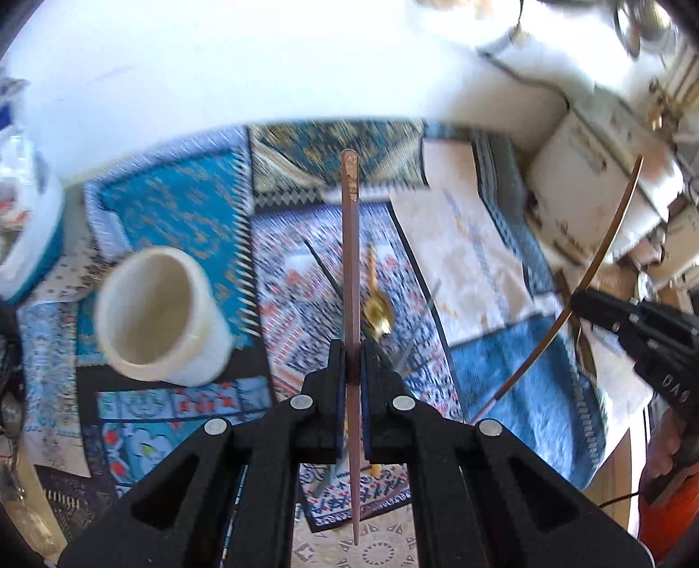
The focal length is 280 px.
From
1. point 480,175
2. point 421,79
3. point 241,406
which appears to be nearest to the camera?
point 241,406

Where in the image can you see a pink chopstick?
(352, 258)

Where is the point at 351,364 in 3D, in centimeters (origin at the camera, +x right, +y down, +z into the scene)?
(0.1, 3.3, 11.1)

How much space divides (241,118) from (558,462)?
591 mm

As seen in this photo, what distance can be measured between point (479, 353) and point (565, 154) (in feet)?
1.107

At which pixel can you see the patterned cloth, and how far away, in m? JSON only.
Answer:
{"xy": [467, 240], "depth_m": 0.341}

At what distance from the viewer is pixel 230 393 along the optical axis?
0.711 ft

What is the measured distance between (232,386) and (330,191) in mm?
250

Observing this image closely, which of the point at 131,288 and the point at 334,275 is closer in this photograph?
the point at 131,288

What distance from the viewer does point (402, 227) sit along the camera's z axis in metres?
0.331

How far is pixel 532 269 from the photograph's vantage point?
0.348 metres

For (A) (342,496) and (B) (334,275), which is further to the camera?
(B) (334,275)

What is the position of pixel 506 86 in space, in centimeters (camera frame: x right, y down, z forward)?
(23.5, -29.6, 29.1)

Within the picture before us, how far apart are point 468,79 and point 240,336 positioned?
0.425 metres

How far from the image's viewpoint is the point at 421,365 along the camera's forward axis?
257 millimetres

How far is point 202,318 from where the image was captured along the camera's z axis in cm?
15.4

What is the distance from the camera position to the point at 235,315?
9.77 inches

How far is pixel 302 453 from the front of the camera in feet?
0.223

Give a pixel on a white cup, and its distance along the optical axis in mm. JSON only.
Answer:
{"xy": [159, 315], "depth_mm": 184}

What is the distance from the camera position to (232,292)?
25.8cm
